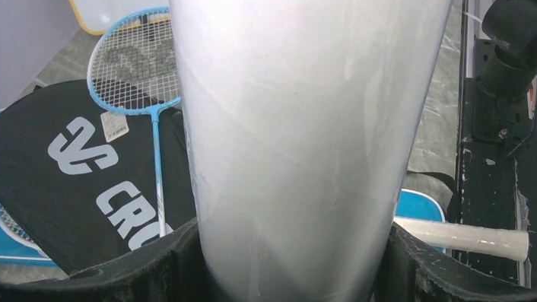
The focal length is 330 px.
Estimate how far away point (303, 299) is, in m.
0.090
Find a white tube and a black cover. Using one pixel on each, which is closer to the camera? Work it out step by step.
White tube: pixel (494, 242), depth: about 32.1 cm
Black cover: pixel (49, 197), depth: about 40.5 cm
Depths: 32.1 < 40.5
Closer to the camera: white tube
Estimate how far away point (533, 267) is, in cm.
34.3
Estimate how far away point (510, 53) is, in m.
0.374
